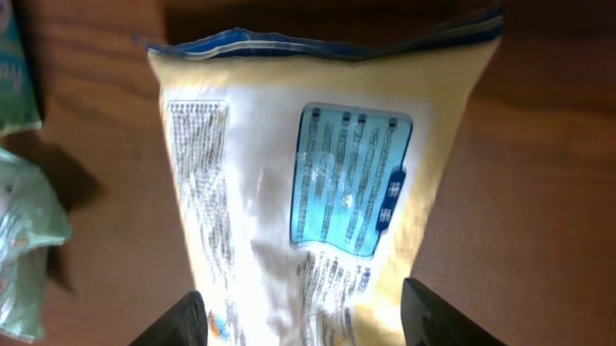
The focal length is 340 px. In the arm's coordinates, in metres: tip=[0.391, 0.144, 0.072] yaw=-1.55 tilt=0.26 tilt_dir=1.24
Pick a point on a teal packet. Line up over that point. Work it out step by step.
Teal packet: pixel (16, 216)
Spot straight below the gripper: (333, 205)
Offset right in the picture: about -0.160 m
Offset up in the picture: about -0.010 m
Picture right, in the arm's axes = (cos(yaw), sin(yaw)) = (cos(-1.55), sin(-1.55)) = (0.021, -1.000)
Picture up, in the arm's axes = (-sin(yaw), cos(yaw)) = (1.000, 0.021)
Move = offset right * picture right + offset up * picture up = -0.160 * (0.021, -1.000) + (-0.010) * (1.000, 0.021) = (-0.013, 0.160) m
Goal = tip + move = (0.391, 0.144) + (-0.013, 0.160) = (0.378, 0.304) m
Distance to move = sqrt((-0.013)^2 + 0.160^2) = 0.161 m
Lined up to begin with (within 0.02 m)? 0.161 >= 0.02, so no
